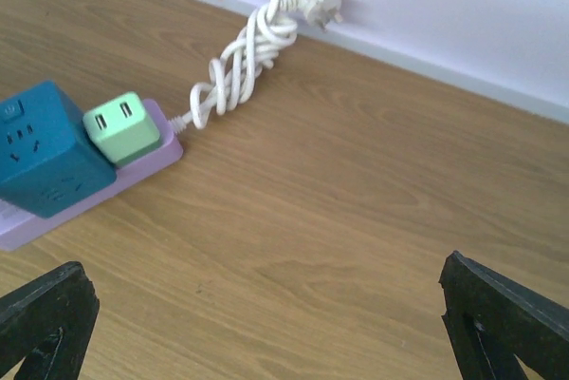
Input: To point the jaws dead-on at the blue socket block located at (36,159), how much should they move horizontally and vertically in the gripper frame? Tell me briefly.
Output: Go 13.6 cm left and 2.7 cm down.
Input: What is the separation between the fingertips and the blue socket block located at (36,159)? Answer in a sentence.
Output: The fingertips are 18.4 cm from the blue socket block located at (36,159).
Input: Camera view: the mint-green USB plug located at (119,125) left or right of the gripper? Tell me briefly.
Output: Pretty sure it's left.
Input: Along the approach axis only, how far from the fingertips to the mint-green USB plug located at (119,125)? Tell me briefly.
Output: Around 15.6 cm forward.
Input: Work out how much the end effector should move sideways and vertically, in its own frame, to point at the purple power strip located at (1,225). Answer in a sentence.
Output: It's 19.0 cm left and 9.0 cm down in the gripper's frame.
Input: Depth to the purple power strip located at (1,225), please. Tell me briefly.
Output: It's 26.2 cm away.
